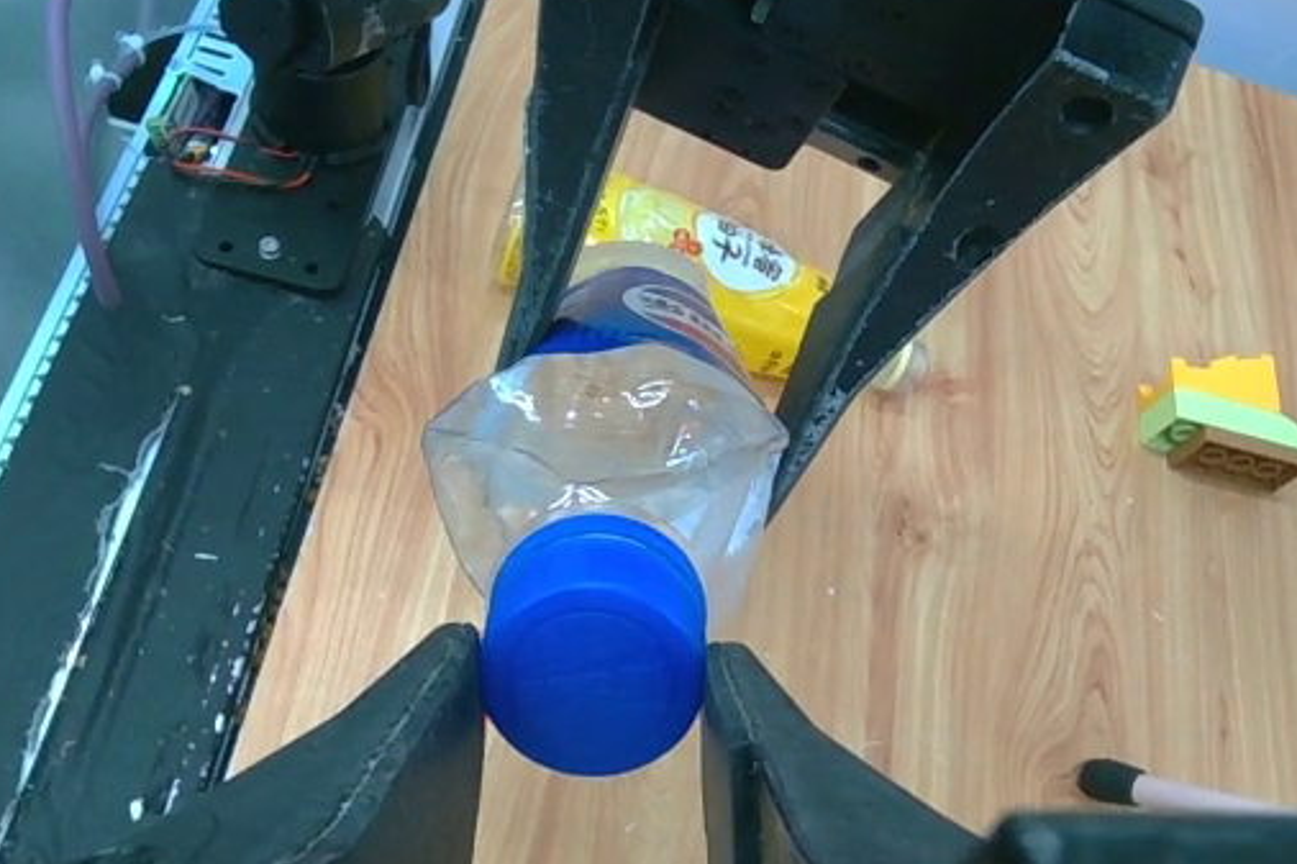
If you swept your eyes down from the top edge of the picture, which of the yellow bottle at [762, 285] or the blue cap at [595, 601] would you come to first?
the yellow bottle
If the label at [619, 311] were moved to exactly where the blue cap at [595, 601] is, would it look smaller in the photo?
no
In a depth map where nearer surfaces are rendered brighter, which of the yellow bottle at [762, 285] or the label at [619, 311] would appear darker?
the yellow bottle
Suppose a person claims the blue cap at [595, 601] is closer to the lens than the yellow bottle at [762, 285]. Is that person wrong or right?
right
